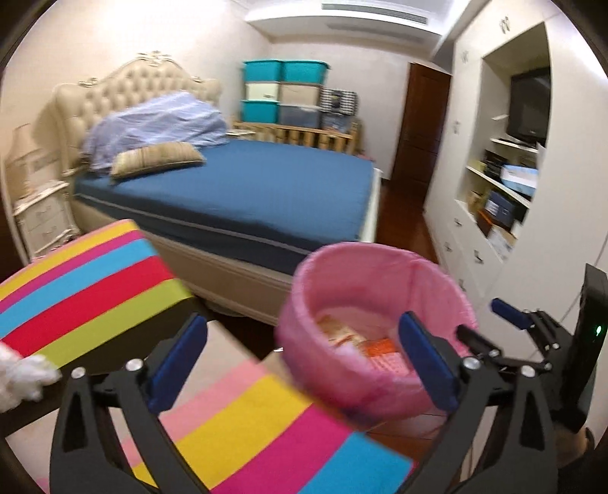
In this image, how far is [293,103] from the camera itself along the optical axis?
271.0cm

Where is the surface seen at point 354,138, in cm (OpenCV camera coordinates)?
(65.8, -141.9, 273.8)

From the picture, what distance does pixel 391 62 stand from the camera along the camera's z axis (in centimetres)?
259.6

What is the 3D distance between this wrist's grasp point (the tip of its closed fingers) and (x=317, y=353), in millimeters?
75

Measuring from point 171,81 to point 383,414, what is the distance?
8.814 ft

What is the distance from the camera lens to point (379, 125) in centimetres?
323.3

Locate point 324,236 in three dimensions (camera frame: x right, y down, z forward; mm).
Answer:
(61, -35, 675)

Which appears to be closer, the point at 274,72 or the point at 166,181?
the point at 166,181

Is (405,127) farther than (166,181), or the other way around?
(405,127)

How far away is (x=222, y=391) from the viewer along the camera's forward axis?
0.524ft

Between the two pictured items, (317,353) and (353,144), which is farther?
(353,144)

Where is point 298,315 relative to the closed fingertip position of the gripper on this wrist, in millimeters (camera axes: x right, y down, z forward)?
(-5, 26, 79)

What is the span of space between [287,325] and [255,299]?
0.65 metres

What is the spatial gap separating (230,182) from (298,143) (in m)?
2.29

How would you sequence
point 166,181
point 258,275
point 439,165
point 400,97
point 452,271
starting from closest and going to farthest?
point 258,275 → point 166,181 → point 452,271 → point 439,165 → point 400,97

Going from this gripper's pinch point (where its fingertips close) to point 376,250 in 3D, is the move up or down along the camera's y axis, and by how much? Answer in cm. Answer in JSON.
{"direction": "up", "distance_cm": 3.2}

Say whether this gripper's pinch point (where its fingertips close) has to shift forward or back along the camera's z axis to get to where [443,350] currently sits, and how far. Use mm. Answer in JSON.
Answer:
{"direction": "back", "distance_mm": 59}

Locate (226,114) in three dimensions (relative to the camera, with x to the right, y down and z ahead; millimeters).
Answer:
(-1064, -1850, 2729)

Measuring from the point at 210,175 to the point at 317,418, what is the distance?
1.10m

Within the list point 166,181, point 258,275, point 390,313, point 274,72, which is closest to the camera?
point 390,313

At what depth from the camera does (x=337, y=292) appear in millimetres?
361

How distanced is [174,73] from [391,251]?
102.23 inches

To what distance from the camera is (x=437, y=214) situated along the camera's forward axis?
6.488 ft

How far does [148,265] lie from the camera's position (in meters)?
0.27

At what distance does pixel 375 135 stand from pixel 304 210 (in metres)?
3.27

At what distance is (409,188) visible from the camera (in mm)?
3416

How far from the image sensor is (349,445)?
0.13 metres
